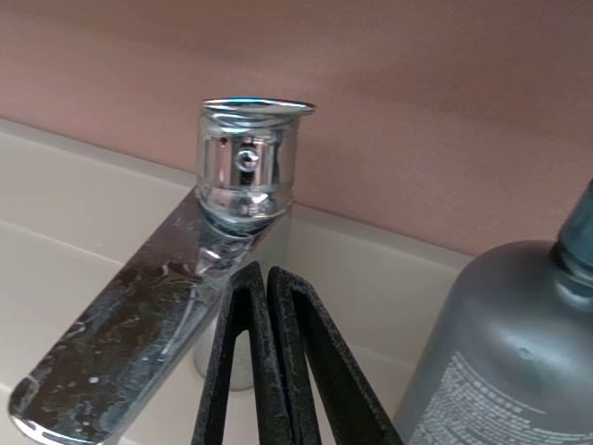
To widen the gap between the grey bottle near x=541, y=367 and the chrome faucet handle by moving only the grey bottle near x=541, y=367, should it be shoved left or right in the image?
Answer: right
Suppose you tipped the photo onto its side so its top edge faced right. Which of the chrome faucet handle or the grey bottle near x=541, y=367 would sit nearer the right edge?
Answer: the chrome faucet handle
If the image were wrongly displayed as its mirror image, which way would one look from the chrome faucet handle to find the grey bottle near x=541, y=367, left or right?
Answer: left
